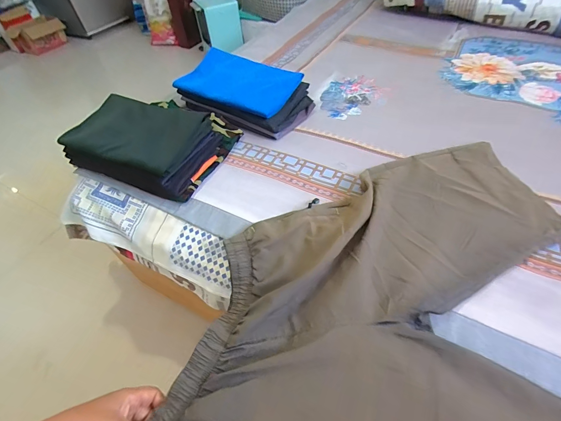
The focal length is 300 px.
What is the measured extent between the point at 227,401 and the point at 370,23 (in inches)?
48.99

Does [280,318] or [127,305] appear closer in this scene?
[280,318]

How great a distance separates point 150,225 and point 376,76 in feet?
2.403

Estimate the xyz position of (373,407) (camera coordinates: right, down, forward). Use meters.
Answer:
(0.113, 0.238, 0.357)

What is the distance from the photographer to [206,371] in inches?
15.90

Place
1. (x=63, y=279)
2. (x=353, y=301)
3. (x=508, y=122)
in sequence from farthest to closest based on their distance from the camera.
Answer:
(x=63, y=279) > (x=508, y=122) > (x=353, y=301)

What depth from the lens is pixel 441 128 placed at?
72.5 cm

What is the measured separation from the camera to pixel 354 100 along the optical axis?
776 millimetres

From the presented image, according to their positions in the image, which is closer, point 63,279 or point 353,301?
point 353,301

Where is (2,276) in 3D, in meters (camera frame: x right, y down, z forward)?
(-0.978, 0.233, 1.035)

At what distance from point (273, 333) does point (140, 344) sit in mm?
607

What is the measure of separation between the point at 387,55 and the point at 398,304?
0.828 metres

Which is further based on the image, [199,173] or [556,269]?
[199,173]

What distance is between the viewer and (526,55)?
0.892 m

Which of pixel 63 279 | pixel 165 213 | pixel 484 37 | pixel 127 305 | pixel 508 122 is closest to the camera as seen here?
pixel 165 213

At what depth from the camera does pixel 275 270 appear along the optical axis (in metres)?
0.477

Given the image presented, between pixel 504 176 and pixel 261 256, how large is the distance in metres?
0.491

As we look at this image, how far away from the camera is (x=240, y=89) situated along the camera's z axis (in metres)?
0.702

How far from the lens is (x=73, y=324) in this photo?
122.9cm

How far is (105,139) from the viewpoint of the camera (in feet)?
1.943

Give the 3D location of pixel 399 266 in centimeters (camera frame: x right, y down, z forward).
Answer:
(18.2, 8.6, 45.2)

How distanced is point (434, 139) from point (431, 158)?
14.0cm

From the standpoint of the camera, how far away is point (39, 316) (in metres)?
1.145
